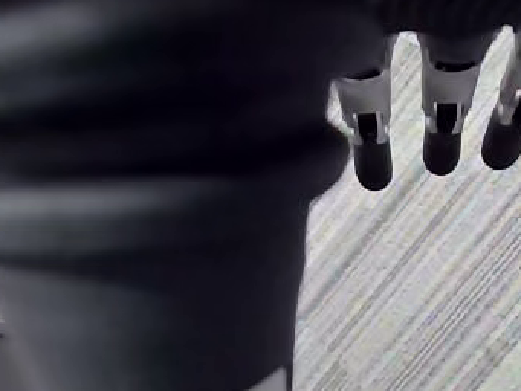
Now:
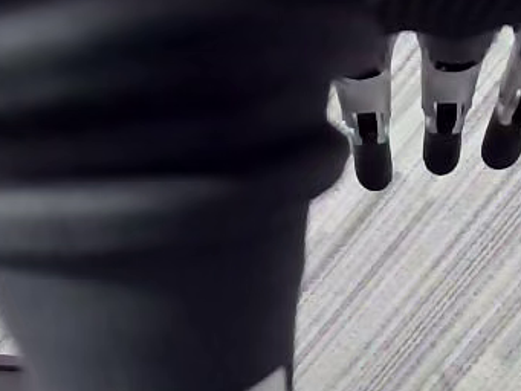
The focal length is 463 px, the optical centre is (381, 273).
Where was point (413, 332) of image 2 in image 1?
[457, 307]
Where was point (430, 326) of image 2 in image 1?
[474, 301]
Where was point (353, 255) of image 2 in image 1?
[396, 231]
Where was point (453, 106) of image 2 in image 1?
on the gripper
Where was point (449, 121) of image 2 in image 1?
on the gripper
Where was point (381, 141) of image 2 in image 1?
on the gripper
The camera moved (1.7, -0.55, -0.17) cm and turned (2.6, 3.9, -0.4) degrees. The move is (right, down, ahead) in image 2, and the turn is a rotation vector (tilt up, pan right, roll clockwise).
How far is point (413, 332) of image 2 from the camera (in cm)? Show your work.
Match in image 1: (457, 307)
Lens distortion: small
Corrected for the turn = (457, 307) rotated by (-2.6, -3.9, 0.4) degrees = (425, 328)
Parallax in x = 425 - 413 = 12 px
Pixels from centre = 425 - 381 = 44 px
Depth = (focal length · move right - pixels from centre · move ahead) / parallax = (463 · 1.7 - 44 · (-0.17)) / 12 = (787.1 - (-7.48)) / 12 = 794.58 / 12 = 66.2 cm
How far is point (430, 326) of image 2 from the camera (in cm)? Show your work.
Match in image 1: (474, 301)
Lens distortion: small
Corrected for the turn = (474, 301) rotated by (-2.6, -3.9, 0.4) degrees = (442, 322)
Parallax in x = 442 - 430 = 12 px
Pixels from centre = 442 - 381 = 61 px
Depth = (focal length · move right - pixels from centre · move ahead) / parallax = (463 · 1.7 - 61 · (-0.17)) / 12 = (787.1 - (-10.37)) / 12 = 797.47 / 12 = 66.5 cm
